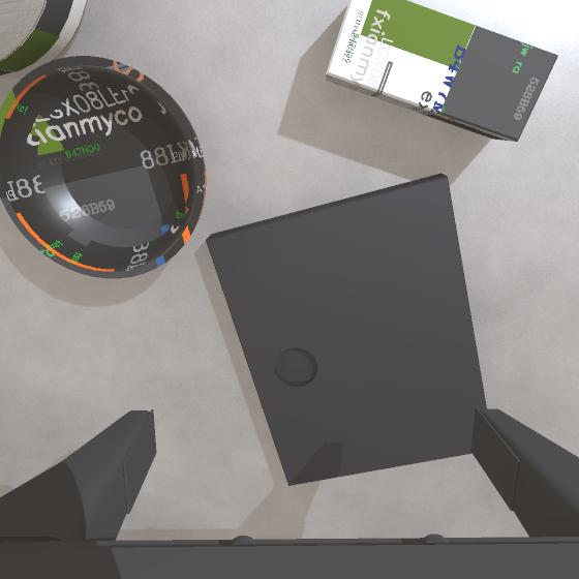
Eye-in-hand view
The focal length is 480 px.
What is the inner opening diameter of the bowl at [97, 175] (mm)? 76 millimetres
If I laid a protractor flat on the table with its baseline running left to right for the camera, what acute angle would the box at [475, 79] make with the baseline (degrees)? 18 deg
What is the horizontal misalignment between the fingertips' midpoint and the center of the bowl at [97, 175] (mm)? 111 millimetres
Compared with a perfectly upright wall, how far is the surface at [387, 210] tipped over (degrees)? 90 deg
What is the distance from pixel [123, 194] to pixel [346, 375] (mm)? 127 millimetres
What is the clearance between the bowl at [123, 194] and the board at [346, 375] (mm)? 10 millimetres
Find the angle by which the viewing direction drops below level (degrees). 70 deg
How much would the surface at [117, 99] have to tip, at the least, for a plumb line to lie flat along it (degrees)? 50 deg
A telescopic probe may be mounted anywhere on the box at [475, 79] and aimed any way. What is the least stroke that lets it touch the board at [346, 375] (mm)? 19 millimetres
